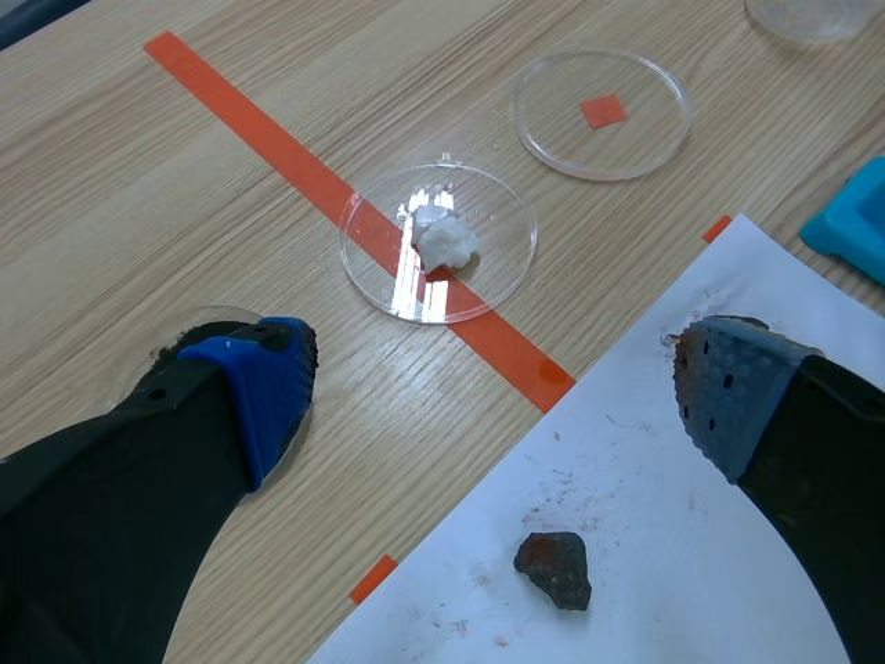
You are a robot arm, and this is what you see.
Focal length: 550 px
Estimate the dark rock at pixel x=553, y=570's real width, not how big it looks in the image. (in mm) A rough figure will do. 23mm
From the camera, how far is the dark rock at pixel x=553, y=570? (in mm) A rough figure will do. 183mm
